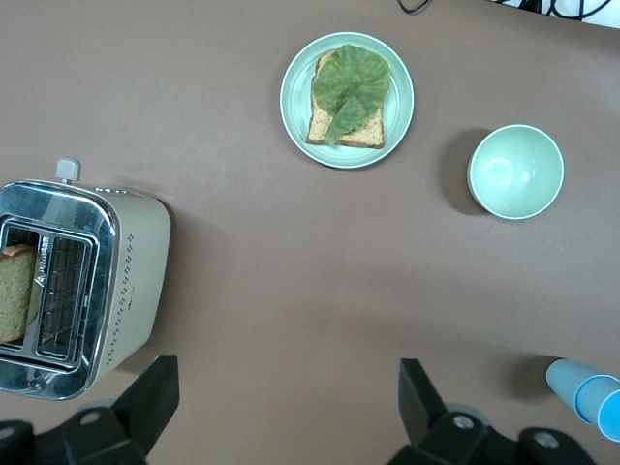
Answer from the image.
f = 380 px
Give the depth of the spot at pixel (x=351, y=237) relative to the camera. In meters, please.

0.598 meters

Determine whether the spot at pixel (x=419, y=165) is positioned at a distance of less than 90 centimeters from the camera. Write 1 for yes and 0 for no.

1

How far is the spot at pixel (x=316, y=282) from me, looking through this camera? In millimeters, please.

603 millimeters

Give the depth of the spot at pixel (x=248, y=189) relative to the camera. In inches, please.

23.3 inches

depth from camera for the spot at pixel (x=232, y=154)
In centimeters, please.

58.9 centimeters

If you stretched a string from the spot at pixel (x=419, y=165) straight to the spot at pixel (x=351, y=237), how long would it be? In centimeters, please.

15.7 centimeters

